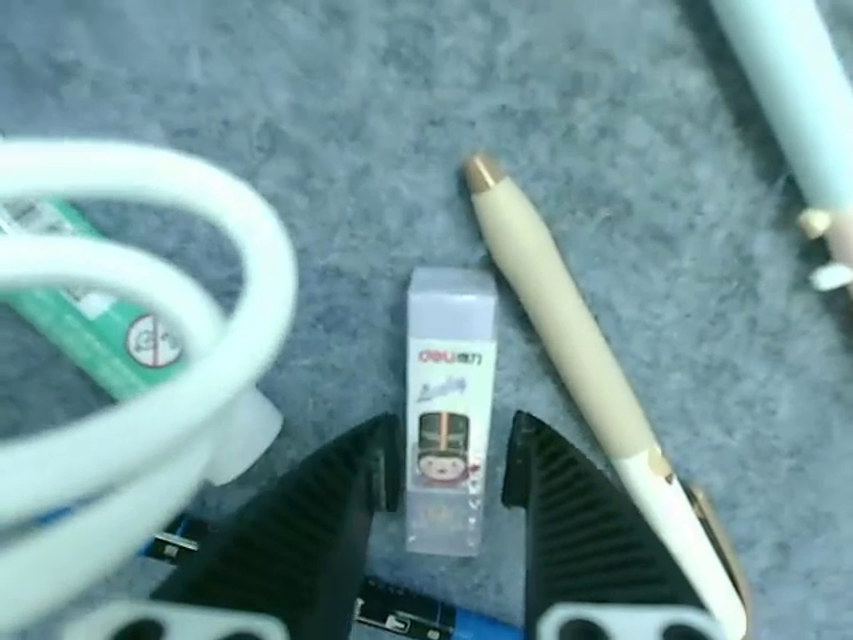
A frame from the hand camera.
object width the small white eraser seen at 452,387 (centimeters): 1.6
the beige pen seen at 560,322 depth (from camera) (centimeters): 11.2
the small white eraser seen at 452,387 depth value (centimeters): 10.9
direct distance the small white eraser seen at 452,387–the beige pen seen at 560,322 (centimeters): 2.4
